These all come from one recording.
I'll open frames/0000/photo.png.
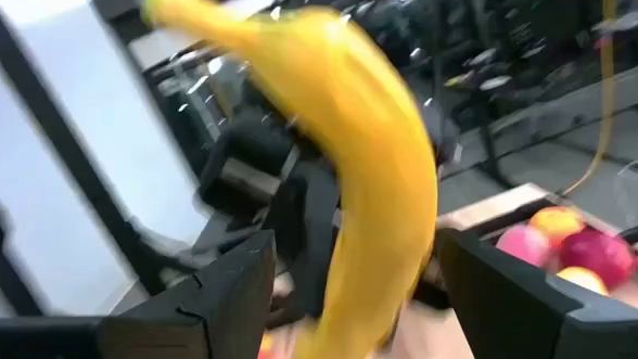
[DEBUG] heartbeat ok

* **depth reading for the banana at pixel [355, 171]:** 0.102 m
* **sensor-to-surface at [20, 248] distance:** 2.381 m
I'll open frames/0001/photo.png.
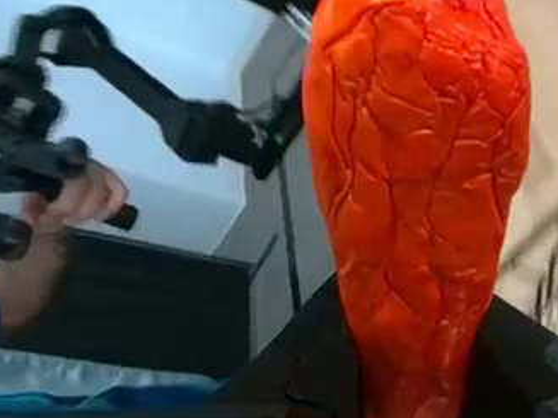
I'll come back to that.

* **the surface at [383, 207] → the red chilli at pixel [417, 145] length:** 0.009 m
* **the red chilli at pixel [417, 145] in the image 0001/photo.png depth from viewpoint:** 0.067 m
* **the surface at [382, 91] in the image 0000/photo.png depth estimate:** 0.094 m
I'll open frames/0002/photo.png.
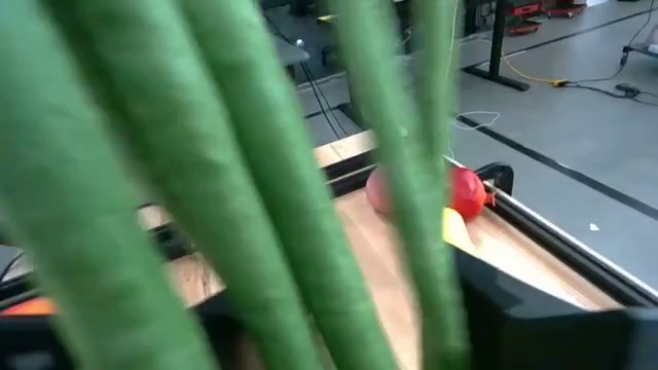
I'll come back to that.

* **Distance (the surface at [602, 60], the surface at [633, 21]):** 1.391 m
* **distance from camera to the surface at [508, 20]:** 3.787 m
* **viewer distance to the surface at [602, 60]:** 3.029 m
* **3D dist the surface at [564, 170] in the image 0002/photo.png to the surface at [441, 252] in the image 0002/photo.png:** 2.242 m
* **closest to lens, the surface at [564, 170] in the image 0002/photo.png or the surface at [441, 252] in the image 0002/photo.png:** the surface at [441, 252] in the image 0002/photo.png
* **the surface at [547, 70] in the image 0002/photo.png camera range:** 3.027 m
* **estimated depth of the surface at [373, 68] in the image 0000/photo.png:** 0.092 m
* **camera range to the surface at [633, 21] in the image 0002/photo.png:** 3.767 m
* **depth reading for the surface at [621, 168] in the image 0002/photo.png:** 1.837 m
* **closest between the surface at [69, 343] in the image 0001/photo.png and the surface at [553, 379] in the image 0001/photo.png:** the surface at [553, 379] in the image 0001/photo.png
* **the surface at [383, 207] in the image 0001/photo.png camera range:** 0.071 m
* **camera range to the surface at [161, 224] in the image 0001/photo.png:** 3.195 m
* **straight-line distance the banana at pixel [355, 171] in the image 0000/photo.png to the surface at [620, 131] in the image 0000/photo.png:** 3.415 m
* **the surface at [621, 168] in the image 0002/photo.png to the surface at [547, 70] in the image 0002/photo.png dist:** 1.563 m
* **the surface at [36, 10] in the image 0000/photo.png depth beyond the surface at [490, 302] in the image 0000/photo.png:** 2.640 m
